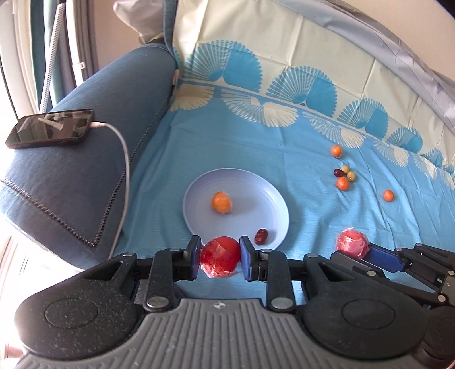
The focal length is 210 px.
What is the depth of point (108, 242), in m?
0.285
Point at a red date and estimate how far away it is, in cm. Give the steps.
Pixel: (261, 236)
Endpoints: (258, 245), (263, 228)
Span in the image = √((263 − 258)² + (245 − 228)²) = 18 px
Actual span ≈ 3.1 cm
Depth = focal length × actual span / span in the image = 210 × 3.1 / 18 = 36.2 cm
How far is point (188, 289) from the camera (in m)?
0.295
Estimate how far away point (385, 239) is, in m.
0.406
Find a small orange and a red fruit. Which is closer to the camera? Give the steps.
Small orange: pixel (221, 203), depth ≈ 37.6 cm
Red fruit: pixel (220, 257), depth ≈ 13.3 cm
Comparison: 13.3 < 37.6
Closer: red fruit
